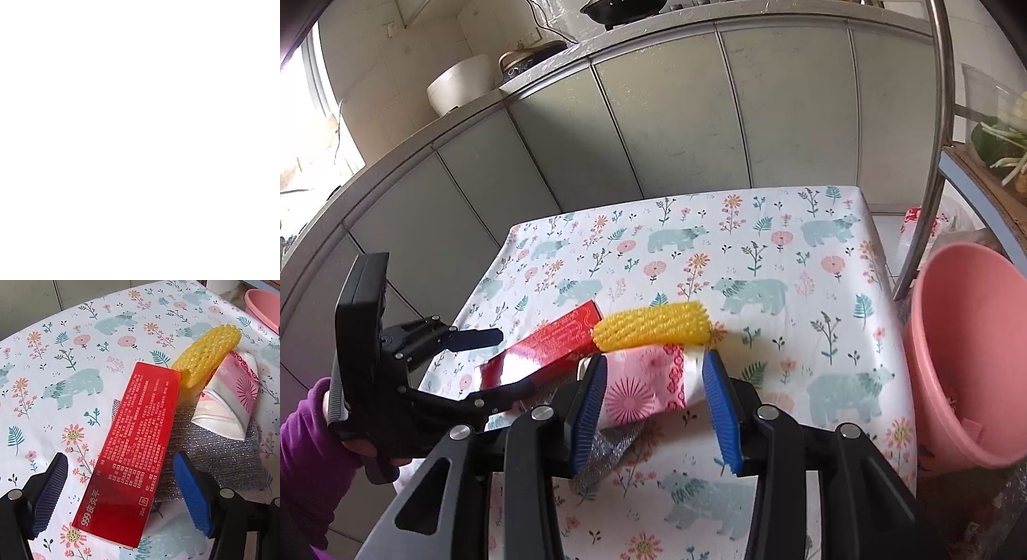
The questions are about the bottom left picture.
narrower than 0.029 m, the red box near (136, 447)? no
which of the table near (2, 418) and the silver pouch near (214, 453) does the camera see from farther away table
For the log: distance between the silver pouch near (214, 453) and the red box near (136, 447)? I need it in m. 0.065
